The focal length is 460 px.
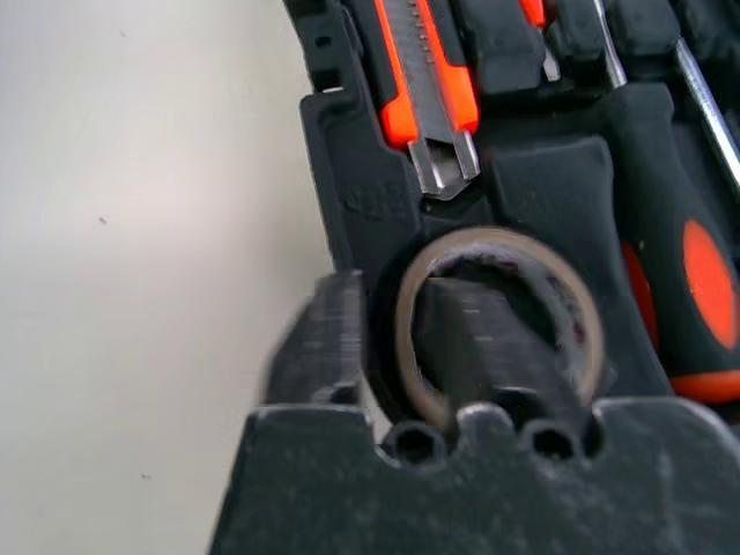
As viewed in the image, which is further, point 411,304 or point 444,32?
point 444,32

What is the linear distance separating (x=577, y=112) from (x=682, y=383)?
0.086m

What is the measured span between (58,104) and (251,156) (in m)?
0.074

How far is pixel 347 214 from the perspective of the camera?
0.402ft

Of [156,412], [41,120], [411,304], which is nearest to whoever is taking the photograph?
[411,304]

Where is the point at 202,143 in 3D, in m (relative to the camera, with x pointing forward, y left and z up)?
(0.159, 0.056, 0.045)

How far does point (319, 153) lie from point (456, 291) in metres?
0.056

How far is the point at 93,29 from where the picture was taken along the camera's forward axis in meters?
0.172

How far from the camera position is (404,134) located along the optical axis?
0.429ft

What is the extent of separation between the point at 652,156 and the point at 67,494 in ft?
0.632

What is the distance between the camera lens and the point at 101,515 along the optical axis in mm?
128

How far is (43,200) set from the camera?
0.153 meters

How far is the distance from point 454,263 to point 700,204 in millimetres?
69

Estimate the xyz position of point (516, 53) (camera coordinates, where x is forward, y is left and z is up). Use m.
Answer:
(0.140, -0.046, 0.067)

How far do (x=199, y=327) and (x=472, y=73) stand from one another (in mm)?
115

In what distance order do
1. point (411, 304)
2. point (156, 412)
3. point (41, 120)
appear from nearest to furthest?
point (411, 304) < point (156, 412) < point (41, 120)

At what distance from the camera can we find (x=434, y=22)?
0.467 ft

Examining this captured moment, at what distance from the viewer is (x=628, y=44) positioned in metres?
0.143

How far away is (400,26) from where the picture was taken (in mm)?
142

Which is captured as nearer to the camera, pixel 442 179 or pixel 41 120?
pixel 442 179

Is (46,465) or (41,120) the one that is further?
(41,120)

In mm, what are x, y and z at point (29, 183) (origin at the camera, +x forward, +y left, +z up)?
(155, 114, 31)

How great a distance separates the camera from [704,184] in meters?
0.135
